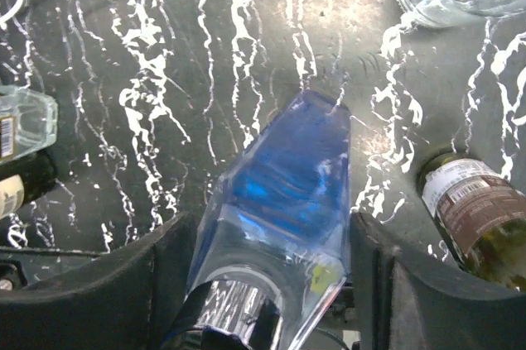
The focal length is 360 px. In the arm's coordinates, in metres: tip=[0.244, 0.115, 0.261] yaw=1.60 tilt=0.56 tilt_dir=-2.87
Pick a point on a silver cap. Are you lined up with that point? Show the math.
Silver cap: at (223, 338)
Going straight down, the gripper lands at: (274, 219)
Error right in the picture ~ -0.001 m
Error up in the picture ~ -0.003 m
Picture right, in the arm's axes = (cos(yaw), sin(yaw)) = (cos(1.60), sin(1.60)) = (-0.029, 1.000)
Picture up, in the arm's axes = (-sin(yaw), cos(yaw)) = (-1.000, -0.029)
Move = error right * picture right + error up * picture up = -0.001 * (-0.029, 1.000) + (-0.003) * (-1.000, -0.029) = (0.003, -0.001) m
New position = tip + move = (0.244, 0.115) + (0.003, -0.001) = (0.247, 0.114) m
Length of the move = sqrt(0.003**2 + (-0.001)**2) = 0.003 m
Lined up (within 0.02 m)? 0.003 < 0.02, so yes
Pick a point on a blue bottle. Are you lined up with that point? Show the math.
Blue bottle: at (271, 246)
Going straight down, the gripper lands at: (274, 219)
Error right in the picture ~ 0.004 m
Error up in the picture ~ 0.003 m
Picture right, in the arm's axes = (cos(yaw), sin(yaw)) = (cos(1.60), sin(1.60)) = (-0.029, 1.000)
Picture up, in the arm's axes = (-sin(yaw), cos(yaw)) = (-1.000, -0.029)
Move = error right * picture right + error up * picture up = 0.004 * (-0.029, 1.000) + 0.003 * (-1.000, -0.029) = (-0.003, 0.004) m
New position = tip + move = (0.244, 0.115) + (-0.003, 0.004) = (0.241, 0.119) m
Length of the move = sqrt((-0.003)**2 + 0.004**2) = 0.005 m
Lined up (within 0.02 m)? 0.005 < 0.02, so yes
